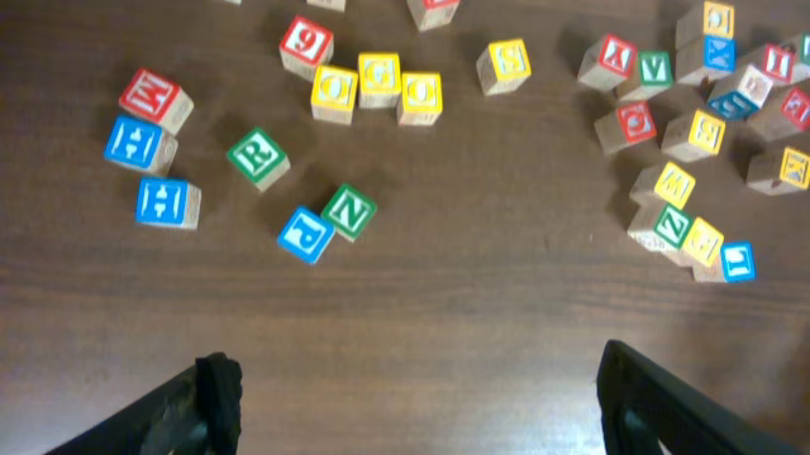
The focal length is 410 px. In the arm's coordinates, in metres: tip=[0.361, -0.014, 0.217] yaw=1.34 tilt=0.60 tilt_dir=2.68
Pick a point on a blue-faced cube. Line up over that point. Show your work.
Blue-faced cube: pixel (308, 234)
Where the gripper would land: (358, 306)
Gap right in the picture ≈ -0.038 m
Gap up in the picture ≈ 0.052 m
Picture right, in the arm's axes = (cos(yaw), sin(yaw)) = (cos(1.34), sin(1.34)) = (0.229, 0.973)
Picture up, in the arm's axes = (-sin(yaw), cos(yaw)) = (-0.973, 0.229)
Move = gap right · picture right + gap up · picture up = -0.038 · (0.229, 0.973) + 0.052 · (-0.973, 0.229) = (-0.059, -0.025) m
Target = tip + move = (0.361, -0.014) + (-0.059, -0.025) = (0.302, -0.039) m
Length of the move = √((-0.059)² + (-0.025)²) = 0.064 m
Already lined up (within 0.02 m)? 0.064 ≥ 0.02, so no
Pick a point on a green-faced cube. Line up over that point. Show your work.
Green-faced cube: pixel (349, 210)
Where the gripper would land: (358, 306)
Gap right in the picture ≈ -0.009 m
Gap up in the picture ≈ 0.070 m
Picture right, in the arm's axes = (cos(yaw), sin(yaw)) = (cos(1.34), sin(1.34)) = (0.229, 0.973)
Picture up, in the arm's axes = (-sin(yaw), cos(yaw)) = (-0.973, 0.229)
Move = gap right · picture right + gap up · picture up = -0.009 · (0.229, 0.973) + 0.070 · (-0.973, 0.229) = (-0.070, 0.007) m
Target = tip + move = (0.361, -0.014) + (-0.070, 0.007) = (0.291, -0.007) m
Length of the move = √((-0.070)² + 0.007²) = 0.070 m
Already lined up (within 0.02 m)? 0.070 ≥ 0.02, so no
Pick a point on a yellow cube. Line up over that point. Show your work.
Yellow cube: pixel (420, 108)
Where the gripper would land: (358, 306)
Gap right in the picture ≈ 0.041 m
Gap up in the picture ≈ 0.149 m
Picture right, in the arm's axes = (cos(yaw), sin(yaw)) = (cos(1.34), sin(1.34)) = (0.229, 0.973)
Picture up, in the arm's axes = (-sin(yaw), cos(yaw)) = (-0.973, 0.229)
Move = gap right · picture right + gap up · picture up = 0.041 · (0.229, 0.973) + 0.149 · (-0.973, 0.229) = (-0.136, 0.074) m
Target = tip + move = (0.361, -0.014) + (-0.136, 0.074) = (0.225, 0.060) m
Length of the move = √((-0.136)² + 0.074²) = 0.155 m
Already lined up (within 0.02 m)? 0.155 ≥ 0.02, so no
